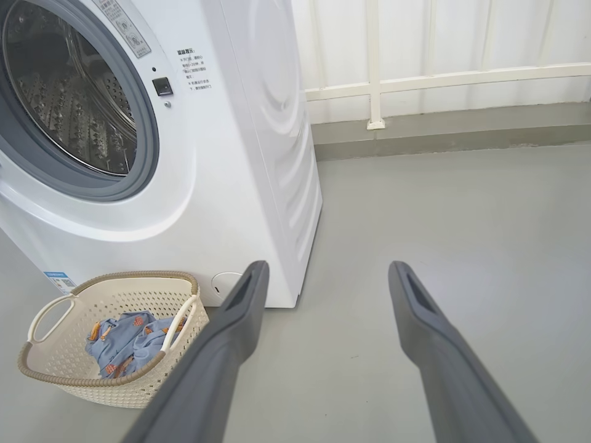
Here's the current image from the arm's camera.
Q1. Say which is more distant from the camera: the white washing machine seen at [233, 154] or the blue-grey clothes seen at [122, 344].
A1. the blue-grey clothes

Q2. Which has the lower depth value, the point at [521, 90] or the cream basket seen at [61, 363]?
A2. the cream basket seen at [61, 363]

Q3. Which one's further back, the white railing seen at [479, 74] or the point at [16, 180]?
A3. the white railing seen at [479, 74]

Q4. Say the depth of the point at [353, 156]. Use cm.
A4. 112.4 cm

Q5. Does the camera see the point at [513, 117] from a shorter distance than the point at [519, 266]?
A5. no

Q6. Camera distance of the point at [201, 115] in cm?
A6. 39.2 cm

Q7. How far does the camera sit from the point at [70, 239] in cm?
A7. 59.8 cm

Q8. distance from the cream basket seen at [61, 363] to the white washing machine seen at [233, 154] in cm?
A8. 49.0 cm

